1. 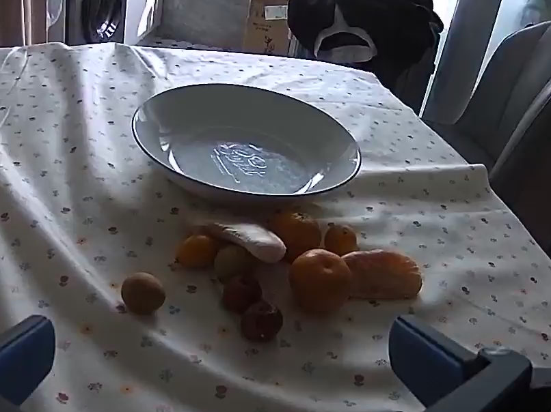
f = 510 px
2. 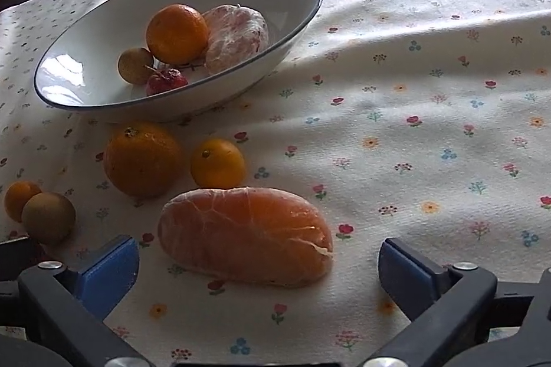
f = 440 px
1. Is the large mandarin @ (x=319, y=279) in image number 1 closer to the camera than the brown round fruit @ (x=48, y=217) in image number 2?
no
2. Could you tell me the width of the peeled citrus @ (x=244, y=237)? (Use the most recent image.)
3.8 cm
